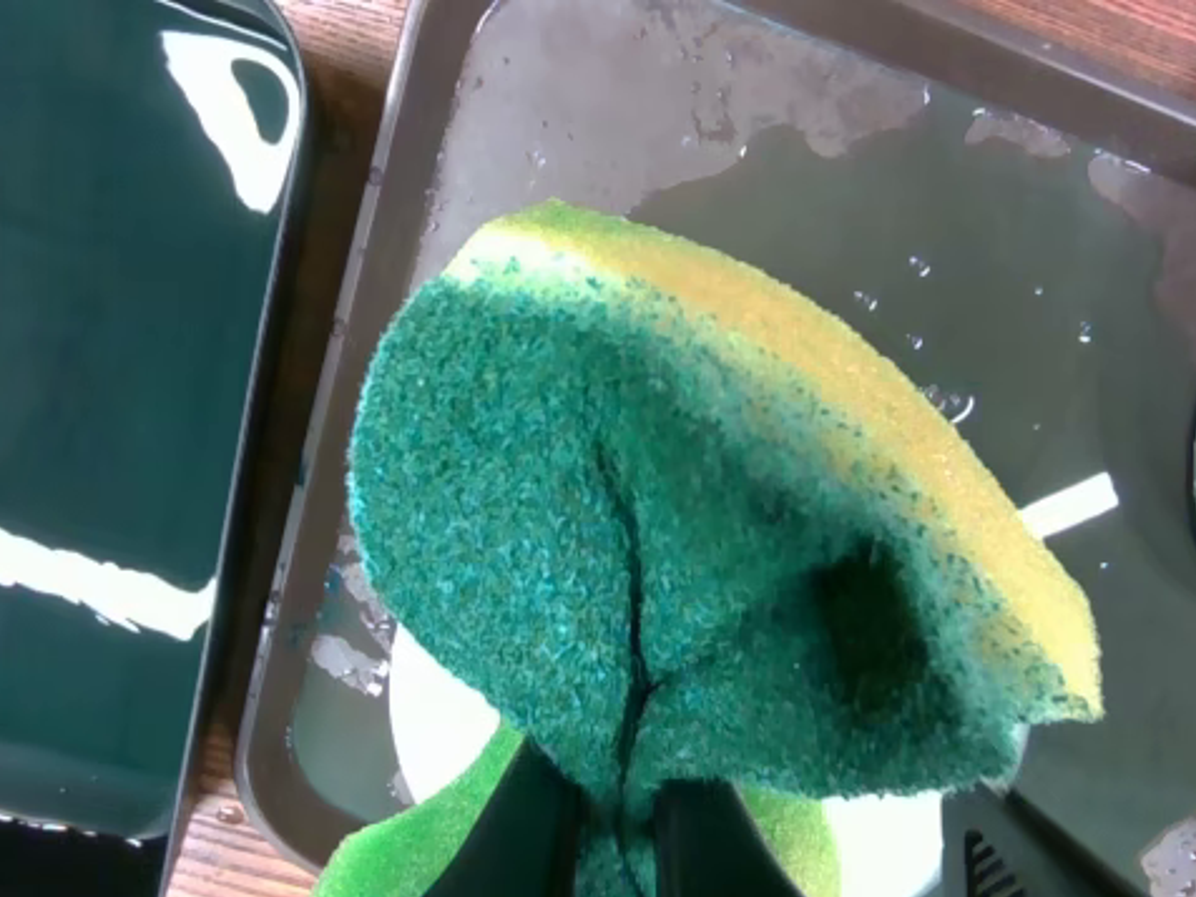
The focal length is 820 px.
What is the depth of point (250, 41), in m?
0.20
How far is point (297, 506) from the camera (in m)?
0.23
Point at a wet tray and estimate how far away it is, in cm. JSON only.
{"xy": [1036, 222], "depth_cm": 22.5}
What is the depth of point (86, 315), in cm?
21.9
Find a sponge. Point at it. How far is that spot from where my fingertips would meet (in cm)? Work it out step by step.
Where the fingertips would meet: pixel (612, 742), depth ~ 9.5 cm
Sponge: pixel (702, 549), depth ~ 7.1 cm
Ahead = object depth - fingertip depth = 7.1 - 9.5 = -2.4 cm
Right of the fingertips ~ 0.8 cm
Down from the fingertips ~ -2.5 cm
Straight-line distance = sqrt(ahead**2 + right**2 + down**2) = sqrt((-2.4)**2 + 0.8**2 + (-2.5)**2) = 3.6 cm
